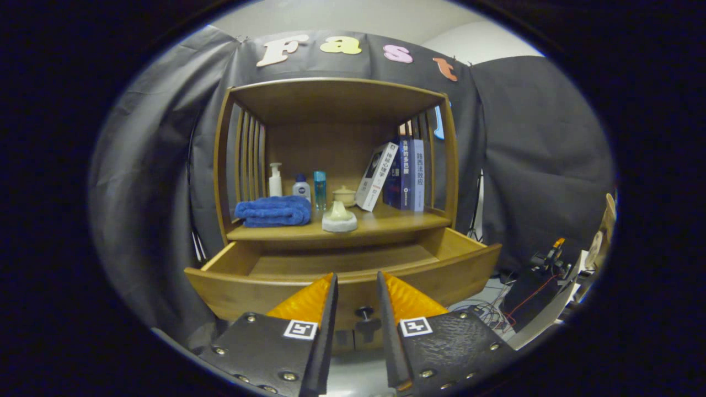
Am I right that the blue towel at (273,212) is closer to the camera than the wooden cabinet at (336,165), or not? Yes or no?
Yes

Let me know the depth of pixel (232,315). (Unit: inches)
7.0 in

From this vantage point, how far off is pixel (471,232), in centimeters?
106.2 cm

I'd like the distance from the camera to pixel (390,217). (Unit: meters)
0.473 m

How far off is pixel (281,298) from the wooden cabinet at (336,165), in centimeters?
58.7 cm

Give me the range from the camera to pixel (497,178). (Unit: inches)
35.4 in

